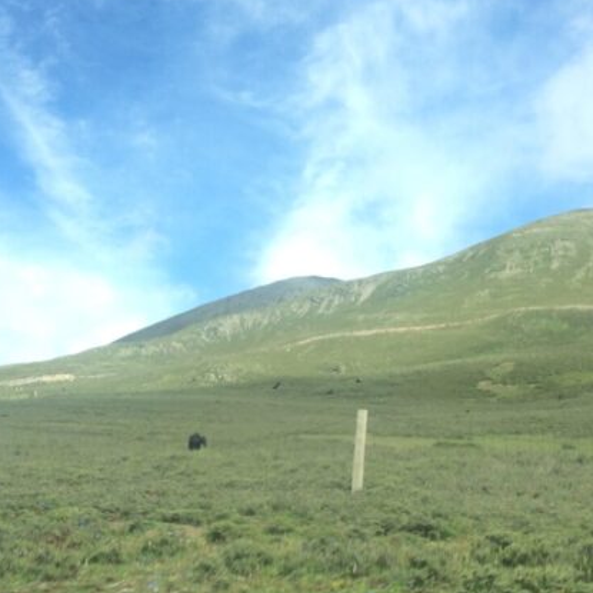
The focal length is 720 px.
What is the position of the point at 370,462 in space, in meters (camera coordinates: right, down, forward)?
(2.61, 5.85, 24.86)

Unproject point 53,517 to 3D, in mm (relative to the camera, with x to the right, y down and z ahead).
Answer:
(-5053, 4622, 14678)

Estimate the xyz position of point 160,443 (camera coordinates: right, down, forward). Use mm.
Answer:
(-7307, 7970, 38233)

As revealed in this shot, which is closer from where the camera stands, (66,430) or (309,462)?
(309,462)

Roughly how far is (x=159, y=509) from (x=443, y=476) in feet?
29.5

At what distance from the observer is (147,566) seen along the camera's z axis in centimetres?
1110

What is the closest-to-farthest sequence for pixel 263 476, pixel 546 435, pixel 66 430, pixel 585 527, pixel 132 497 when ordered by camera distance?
pixel 585 527 → pixel 132 497 → pixel 263 476 → pixel 546 435 → pixel 66 430

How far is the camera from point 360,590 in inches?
366

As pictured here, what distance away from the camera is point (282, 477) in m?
21.1

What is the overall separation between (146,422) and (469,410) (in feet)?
96.9

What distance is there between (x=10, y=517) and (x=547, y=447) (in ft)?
75.8

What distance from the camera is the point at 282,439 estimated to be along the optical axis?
39.1 metres

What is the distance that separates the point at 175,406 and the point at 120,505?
2438 inches

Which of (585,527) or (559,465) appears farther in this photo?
(559,465)

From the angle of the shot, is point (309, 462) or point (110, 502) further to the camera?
point (309, 462)

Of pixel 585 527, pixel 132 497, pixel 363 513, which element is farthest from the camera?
pixel 132 497

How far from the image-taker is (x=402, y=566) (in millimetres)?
10155

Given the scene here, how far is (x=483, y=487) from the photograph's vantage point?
18080 millimetres

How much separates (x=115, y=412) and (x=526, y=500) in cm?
6061

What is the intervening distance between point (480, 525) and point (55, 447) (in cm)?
2653

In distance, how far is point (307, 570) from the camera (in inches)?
410

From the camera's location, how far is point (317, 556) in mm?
10799

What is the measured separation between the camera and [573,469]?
21.9 meters
